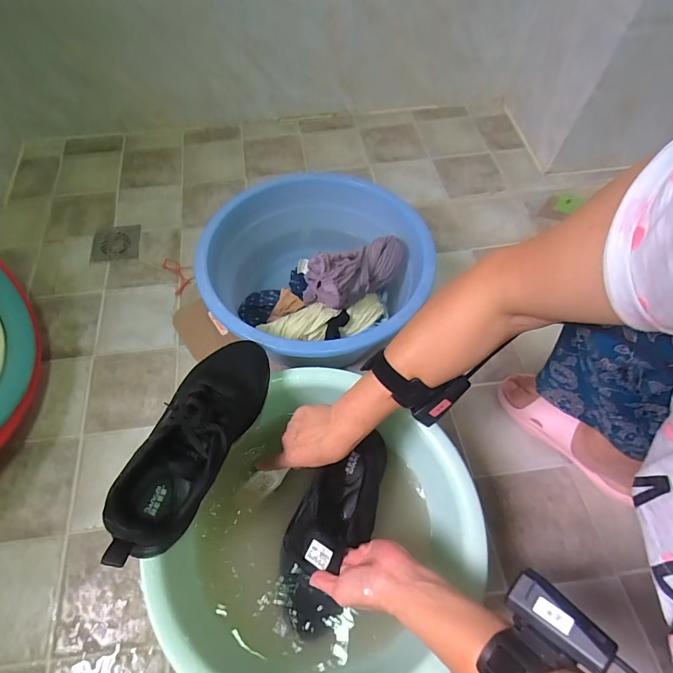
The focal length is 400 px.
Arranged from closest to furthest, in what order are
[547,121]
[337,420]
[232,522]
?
[337,420], [232,522], [547,121]

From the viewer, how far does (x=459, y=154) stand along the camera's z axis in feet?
3.509

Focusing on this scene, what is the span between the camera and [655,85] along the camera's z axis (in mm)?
865

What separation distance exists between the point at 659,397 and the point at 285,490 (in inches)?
16.33

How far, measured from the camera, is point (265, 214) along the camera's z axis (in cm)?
73.3

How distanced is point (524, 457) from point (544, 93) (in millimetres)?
784

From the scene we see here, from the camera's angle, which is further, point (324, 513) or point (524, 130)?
point (524, 130)

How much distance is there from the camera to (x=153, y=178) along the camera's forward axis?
36.82 inches

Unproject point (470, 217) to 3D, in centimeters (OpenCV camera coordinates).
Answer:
(29.9, -26.6, 95.8)

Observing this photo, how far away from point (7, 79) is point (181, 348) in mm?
786

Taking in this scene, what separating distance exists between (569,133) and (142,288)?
983mm

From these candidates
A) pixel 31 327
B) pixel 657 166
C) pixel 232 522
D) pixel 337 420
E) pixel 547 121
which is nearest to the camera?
pixel 657 166

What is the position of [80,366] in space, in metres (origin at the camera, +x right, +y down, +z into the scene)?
(-0.469, 0.055, 0.686)

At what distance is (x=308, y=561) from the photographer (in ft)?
1.502

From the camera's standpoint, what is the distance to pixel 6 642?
0.465 meters

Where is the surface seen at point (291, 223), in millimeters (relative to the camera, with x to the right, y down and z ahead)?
(-89, -209, 757)

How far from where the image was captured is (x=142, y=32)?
885mm

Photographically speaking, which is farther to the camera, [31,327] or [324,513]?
[31,327]

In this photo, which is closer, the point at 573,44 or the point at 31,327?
the point at 31,327

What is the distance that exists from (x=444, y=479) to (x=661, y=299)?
32.8 cm

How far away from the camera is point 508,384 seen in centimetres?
68.2

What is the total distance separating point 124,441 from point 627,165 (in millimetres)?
1267

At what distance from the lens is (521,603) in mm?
311
